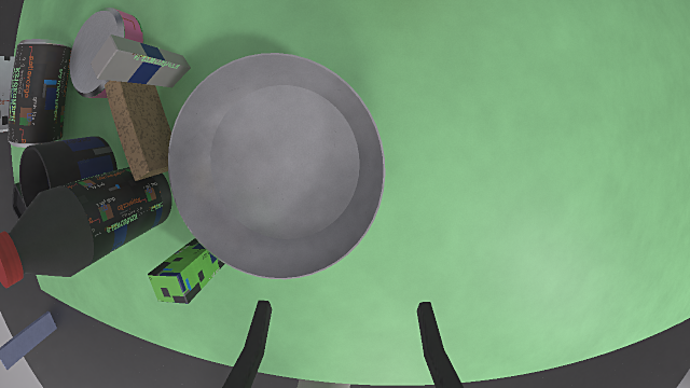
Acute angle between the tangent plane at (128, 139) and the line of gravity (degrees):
90
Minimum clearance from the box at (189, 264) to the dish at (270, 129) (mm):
4
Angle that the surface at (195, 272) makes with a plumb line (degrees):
0
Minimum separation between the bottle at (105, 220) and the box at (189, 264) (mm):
36
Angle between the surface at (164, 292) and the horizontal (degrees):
0
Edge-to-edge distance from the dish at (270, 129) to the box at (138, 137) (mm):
14
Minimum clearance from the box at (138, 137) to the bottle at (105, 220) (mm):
8
